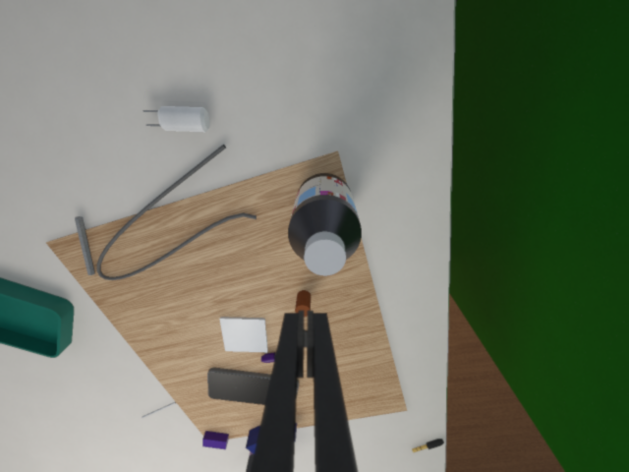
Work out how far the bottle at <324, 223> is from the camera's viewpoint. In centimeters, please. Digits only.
21.2
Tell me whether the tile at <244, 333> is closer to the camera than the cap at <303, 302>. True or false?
false
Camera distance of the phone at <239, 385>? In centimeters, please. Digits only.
44.7
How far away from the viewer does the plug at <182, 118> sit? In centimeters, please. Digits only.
26.6
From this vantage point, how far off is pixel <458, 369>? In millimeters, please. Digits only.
1550
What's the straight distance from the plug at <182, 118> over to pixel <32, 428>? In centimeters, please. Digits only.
68.1
